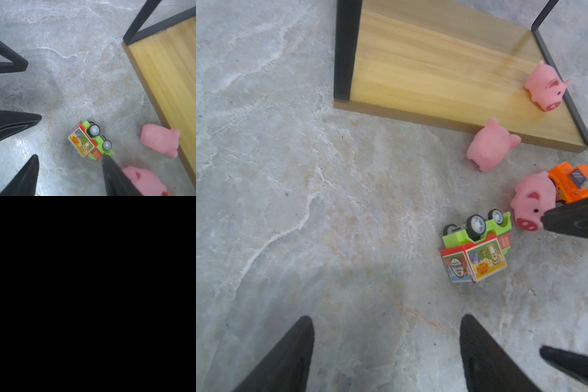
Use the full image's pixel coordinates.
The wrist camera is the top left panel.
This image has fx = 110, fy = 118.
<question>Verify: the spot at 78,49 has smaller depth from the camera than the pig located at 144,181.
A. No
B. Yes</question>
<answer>A</answer>
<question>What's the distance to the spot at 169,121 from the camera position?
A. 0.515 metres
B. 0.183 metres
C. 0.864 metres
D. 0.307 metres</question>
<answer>B</answer>
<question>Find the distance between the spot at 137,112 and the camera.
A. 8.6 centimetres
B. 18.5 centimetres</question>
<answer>B</answer>
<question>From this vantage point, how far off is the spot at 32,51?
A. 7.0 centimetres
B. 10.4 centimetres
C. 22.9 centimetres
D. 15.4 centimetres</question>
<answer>D</answer>
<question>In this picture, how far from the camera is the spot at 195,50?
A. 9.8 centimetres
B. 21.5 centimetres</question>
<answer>B</answer>
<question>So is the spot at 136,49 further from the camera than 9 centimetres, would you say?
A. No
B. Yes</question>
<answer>B</answer>
